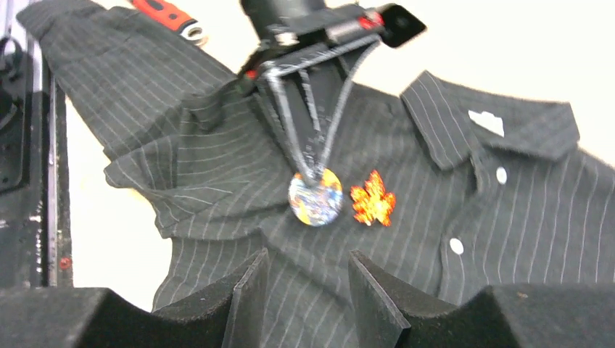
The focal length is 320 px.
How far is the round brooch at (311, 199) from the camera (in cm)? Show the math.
True size ~ 4.3 cm
Edge pixels: (289, 203), (342, 194)
Apparent size = sqrt((342 - 289)**2 + (203 - 194)**2) = 54 px
Depth = focal length * true size / apparent size = 320 * 4.3 / 54 = 25.5 cm
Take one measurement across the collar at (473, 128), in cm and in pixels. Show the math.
True size ~ 14.1 cm
Edge pixels: (411, 114), (569, 150)
Apparent size = sqrt((569 - 411)**2 + (150 - 114)**2) = 162 px
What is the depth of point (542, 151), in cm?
27.8
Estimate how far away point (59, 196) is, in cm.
30.9
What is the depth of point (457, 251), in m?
0.257
